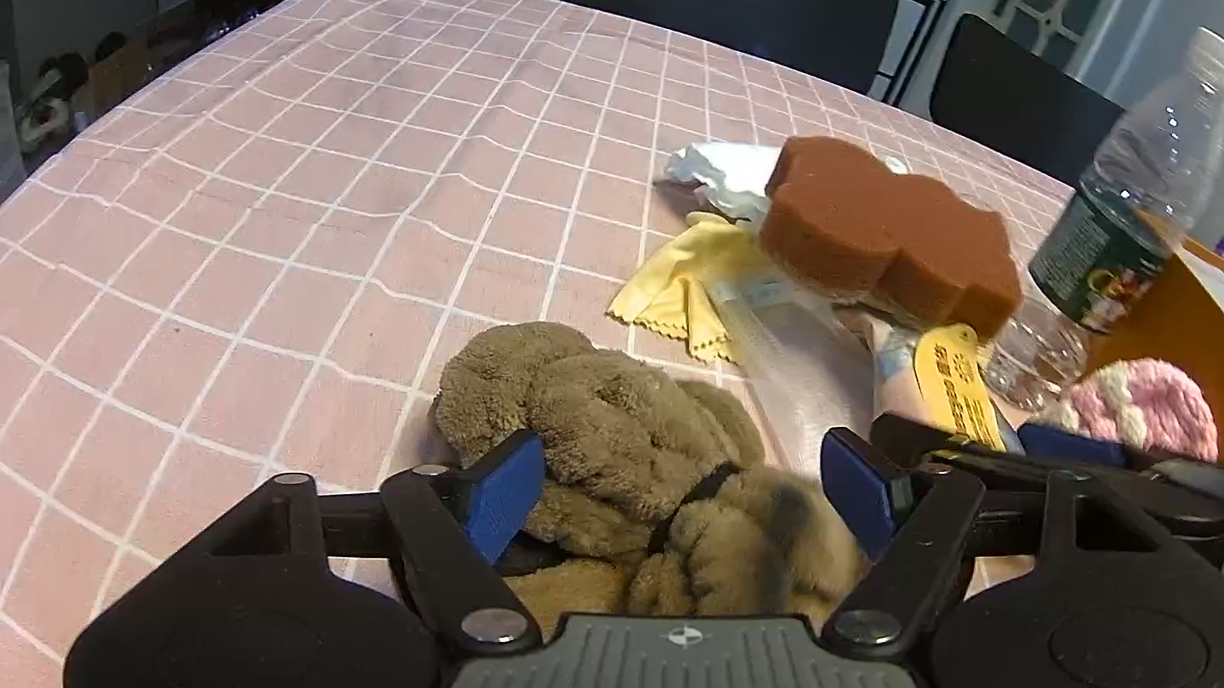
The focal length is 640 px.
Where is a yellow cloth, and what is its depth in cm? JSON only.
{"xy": [663, 299], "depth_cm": 28.8}
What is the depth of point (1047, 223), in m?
0.56
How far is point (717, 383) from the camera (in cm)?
26.2
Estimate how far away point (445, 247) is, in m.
0.28
